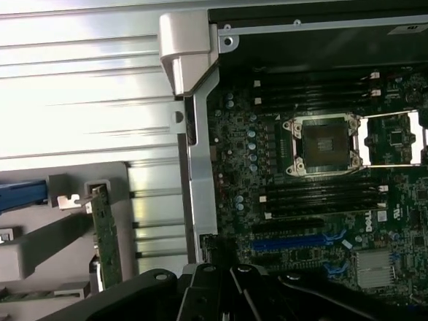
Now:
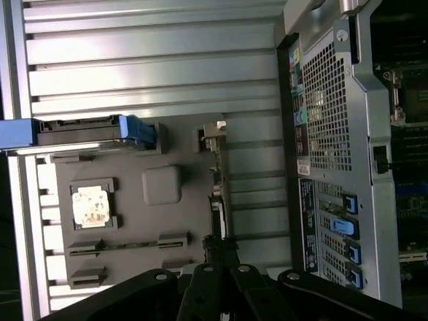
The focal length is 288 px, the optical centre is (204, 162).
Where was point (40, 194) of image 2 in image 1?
out of view
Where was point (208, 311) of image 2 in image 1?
on the gripper
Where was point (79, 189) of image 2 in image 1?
out of view
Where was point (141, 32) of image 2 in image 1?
[45, 81]
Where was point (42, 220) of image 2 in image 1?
out of view
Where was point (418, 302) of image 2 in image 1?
out of view
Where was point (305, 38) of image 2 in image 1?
hidden
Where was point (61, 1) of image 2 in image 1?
out of view
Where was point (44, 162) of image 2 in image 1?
out of view
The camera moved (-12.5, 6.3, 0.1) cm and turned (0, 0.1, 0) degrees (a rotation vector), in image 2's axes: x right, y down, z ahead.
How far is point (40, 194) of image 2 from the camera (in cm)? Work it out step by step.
Match in image 1: out of view, so can't triangulate
Estimated depth ≈ 37.1 cm
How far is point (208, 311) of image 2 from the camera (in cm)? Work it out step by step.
Match in image 1: it moves with the camera, so can't triangulate
Estimated depth ≈ 7.9 cm
